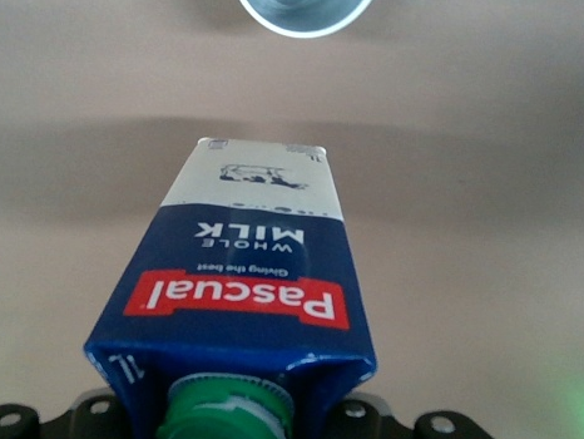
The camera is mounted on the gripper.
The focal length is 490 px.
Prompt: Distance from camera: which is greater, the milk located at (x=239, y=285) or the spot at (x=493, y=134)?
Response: the spot at (x=493, y=134)

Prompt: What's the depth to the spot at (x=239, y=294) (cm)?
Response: 12.5 centimetres

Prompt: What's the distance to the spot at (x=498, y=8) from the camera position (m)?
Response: 0.354 metres

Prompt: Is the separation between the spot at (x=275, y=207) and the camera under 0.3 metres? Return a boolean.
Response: true

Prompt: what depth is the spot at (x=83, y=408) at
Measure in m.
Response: 0.115 metres

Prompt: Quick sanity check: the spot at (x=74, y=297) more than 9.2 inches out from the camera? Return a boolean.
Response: true

